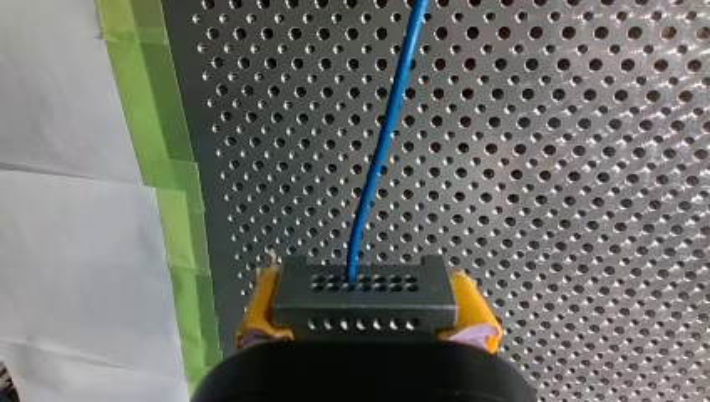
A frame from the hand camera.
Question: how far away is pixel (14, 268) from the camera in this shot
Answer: 525 mm

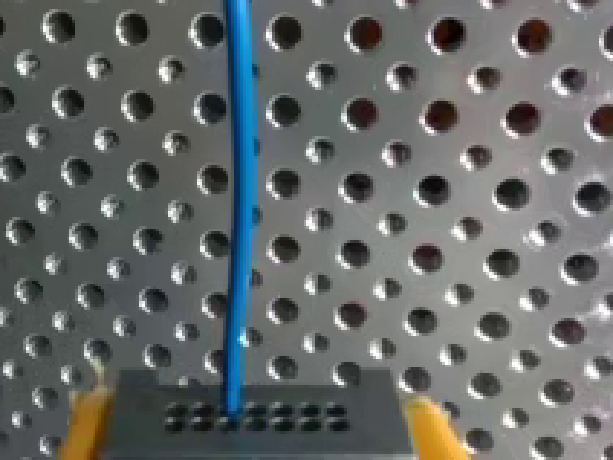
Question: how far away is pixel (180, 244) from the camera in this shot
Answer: 253 mm

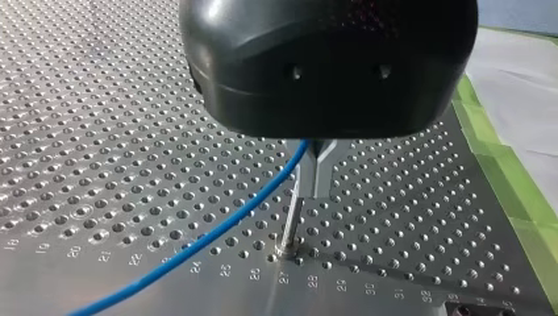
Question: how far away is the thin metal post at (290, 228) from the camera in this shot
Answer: 272 mm

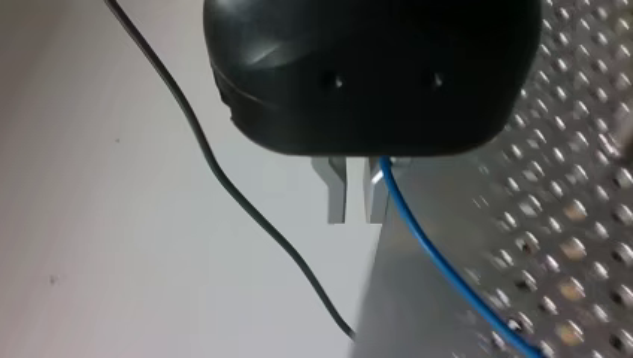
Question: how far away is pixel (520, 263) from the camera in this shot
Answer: 217 mm

